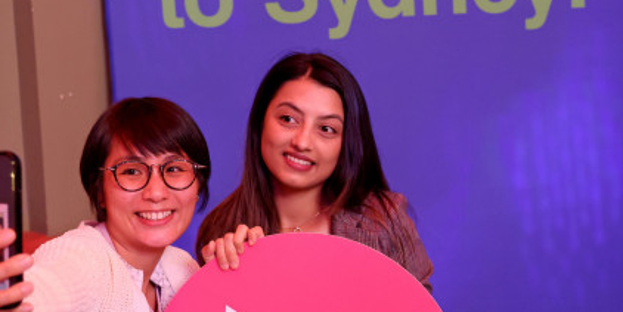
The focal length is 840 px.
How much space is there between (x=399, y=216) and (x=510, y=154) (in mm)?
1003

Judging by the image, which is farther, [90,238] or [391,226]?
[391,226]

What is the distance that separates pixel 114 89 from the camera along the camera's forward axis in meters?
2.30

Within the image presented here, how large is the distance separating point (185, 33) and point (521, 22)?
985 millimetres

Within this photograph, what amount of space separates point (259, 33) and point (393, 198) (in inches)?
33.8

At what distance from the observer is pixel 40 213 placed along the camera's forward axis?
90.9 inches

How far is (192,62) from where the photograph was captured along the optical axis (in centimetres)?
232

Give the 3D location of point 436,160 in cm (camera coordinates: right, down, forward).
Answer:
(37, 1, 249)

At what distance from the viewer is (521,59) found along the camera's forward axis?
2508 millimetres

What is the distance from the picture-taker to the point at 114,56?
228 cm

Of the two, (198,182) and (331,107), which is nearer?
(198,182)

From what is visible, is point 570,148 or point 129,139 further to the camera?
point 570,148

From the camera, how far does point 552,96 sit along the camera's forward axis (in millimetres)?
2521

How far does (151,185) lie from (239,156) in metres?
1.16

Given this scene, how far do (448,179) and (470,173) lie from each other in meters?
0.07

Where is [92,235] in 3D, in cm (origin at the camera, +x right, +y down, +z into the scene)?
(-31, 11, 118)

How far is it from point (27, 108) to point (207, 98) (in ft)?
1.65

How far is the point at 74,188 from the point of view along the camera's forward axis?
232 cm

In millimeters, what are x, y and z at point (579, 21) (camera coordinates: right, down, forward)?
(792, -396, 2513)

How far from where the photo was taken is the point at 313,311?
53.3 inches

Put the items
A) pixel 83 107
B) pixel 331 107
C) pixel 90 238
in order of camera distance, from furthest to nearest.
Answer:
pixel 83 107 → pixel 331 107 → pixel 90 238

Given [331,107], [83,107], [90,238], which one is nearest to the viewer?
[90,238]

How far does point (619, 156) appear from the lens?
2.57 metres
